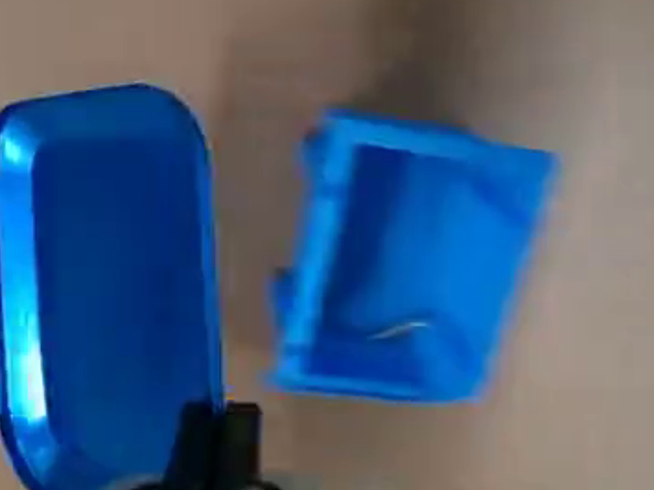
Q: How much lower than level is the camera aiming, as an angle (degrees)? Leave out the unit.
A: 65
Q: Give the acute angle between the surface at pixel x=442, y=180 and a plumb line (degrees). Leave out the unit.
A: 90
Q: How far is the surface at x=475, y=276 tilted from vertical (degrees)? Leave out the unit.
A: 0
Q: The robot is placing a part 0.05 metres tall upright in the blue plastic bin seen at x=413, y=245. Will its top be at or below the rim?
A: yes
